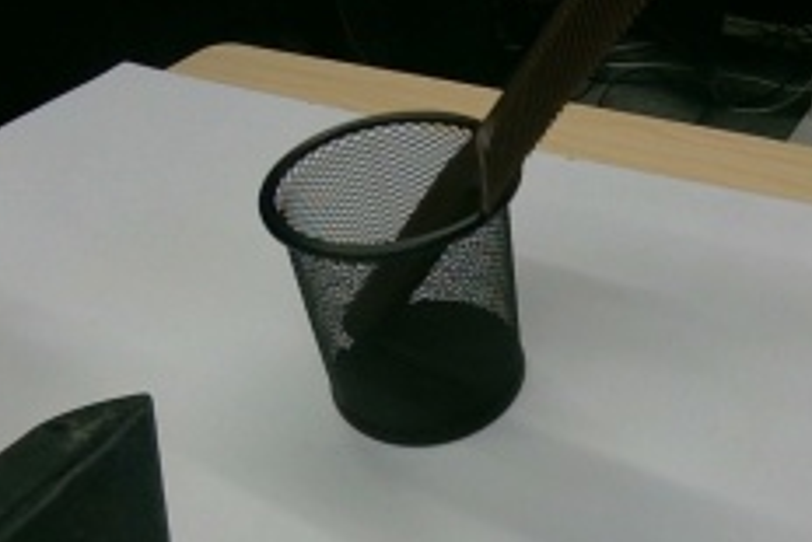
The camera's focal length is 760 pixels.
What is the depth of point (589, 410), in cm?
30.4
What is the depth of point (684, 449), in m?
0.286
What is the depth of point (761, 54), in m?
1.860
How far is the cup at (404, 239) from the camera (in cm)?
29.1
